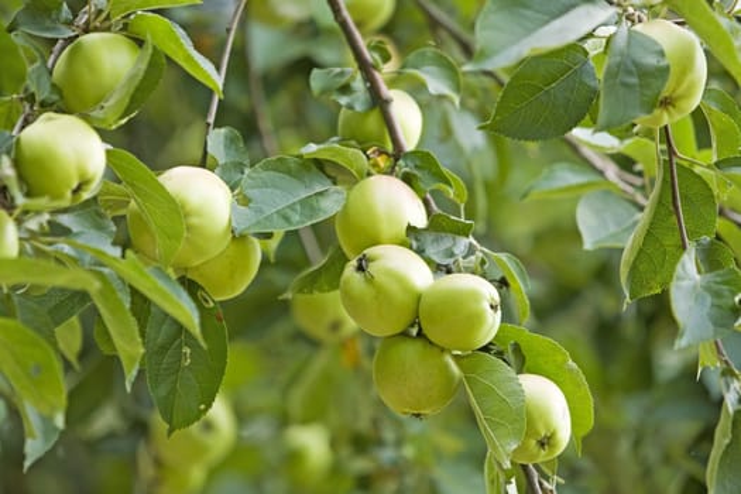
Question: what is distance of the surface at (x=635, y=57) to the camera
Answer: Roughly 35.6 inches.

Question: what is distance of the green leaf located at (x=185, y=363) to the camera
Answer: Roughly 39.6 inches.

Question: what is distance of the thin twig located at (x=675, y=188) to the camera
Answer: Roughly 38.8 inches.

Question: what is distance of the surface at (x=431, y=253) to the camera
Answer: Roughly 39.2 inches.

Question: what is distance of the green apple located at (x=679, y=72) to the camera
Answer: Roughly 36.2 inches.

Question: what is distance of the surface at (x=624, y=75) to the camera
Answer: Roughly 35.4 inches.

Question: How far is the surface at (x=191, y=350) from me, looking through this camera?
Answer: Maybe 39.6 inches.

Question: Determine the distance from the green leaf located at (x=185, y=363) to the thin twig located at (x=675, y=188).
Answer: The distance is about 11.2 inches.

